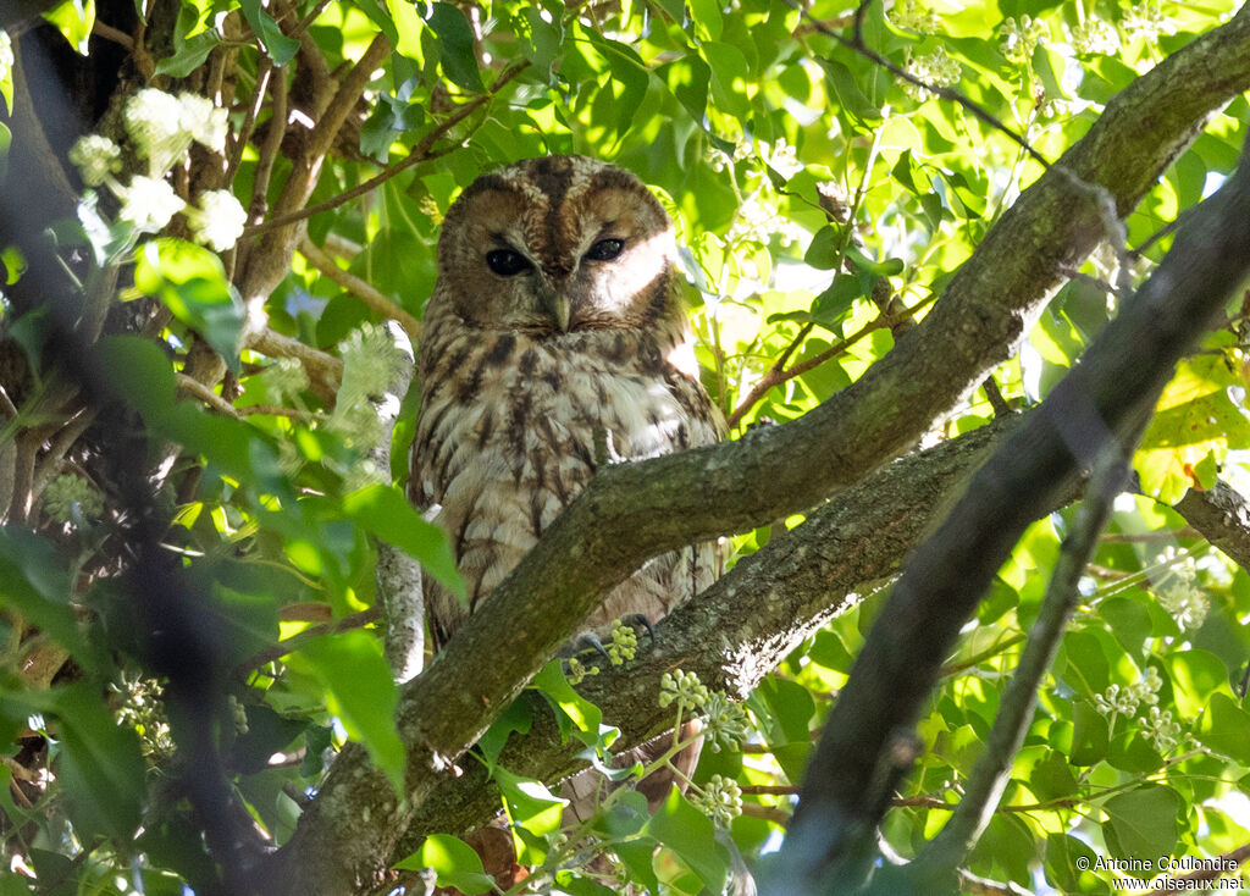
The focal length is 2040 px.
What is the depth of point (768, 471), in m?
1.18
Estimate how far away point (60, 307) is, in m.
1.00
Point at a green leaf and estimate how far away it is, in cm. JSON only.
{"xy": [360, 693], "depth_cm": 92.3}
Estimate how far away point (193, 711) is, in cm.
93.8
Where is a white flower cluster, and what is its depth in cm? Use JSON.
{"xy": [161, 153], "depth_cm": 100.4}
